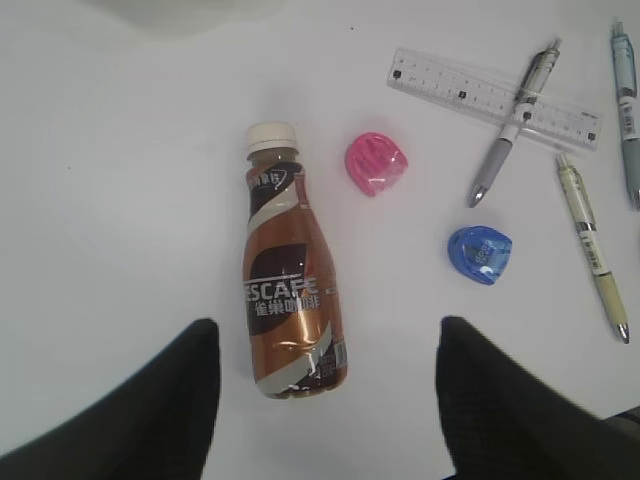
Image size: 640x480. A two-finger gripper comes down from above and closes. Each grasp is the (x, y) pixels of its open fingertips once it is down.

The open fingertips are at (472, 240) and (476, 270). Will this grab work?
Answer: No

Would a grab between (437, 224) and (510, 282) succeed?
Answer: Yes

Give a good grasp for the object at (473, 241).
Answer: [[471, 212], [477, 298]]

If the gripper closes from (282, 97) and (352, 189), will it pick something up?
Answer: No

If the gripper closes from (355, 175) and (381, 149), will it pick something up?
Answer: No

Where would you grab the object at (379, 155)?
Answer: [[345, 128], [398, 199]]

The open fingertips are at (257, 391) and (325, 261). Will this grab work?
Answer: No

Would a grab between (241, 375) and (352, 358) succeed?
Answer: No

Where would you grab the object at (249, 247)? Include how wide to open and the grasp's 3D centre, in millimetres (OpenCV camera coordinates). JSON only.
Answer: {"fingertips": [[223, 262], [344, 246]], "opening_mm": 77, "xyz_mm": [-22, 19, 311]}

